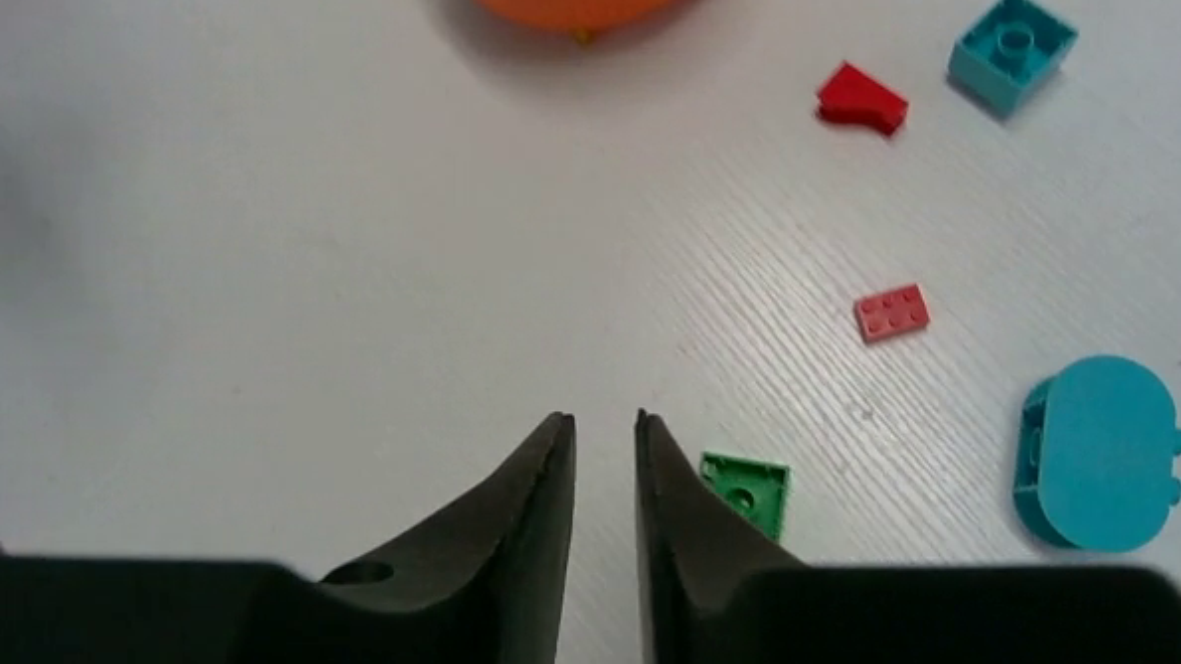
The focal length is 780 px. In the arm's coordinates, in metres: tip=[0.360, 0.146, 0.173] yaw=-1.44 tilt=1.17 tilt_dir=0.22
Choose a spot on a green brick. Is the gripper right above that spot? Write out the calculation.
Green brick: at (748, 484)
Where the gripper would land: (696, 497)
Offset right in the image ~ 0.021 m
Offset up in the image ~ 0.004 m
Image right, in the arm's axes = (cos(yaw), sin(yaw)) = (cos(-1.44), sin(-1.44)) = (0.130, -0.991)
Image up, in the arm's axes = (-sin(yaw), cos(yaw)) = (0.991, 0.130)
Move = offset right * image right + offset up * image up = 0.021 * (0.130, -0.991) + 0.004 * (0.991, 0.130) = (0.007, -0.020) m
Goal = tip + move = (0.360, 0.146) + (0.007, -0.020) = (0.367, 0.126) m
Distance to move = sqrt(0.007**2 + (-0.020)**2) = 0.021 m
Lined up (within 0.02 m)? 0.021 >= 0.02, so no
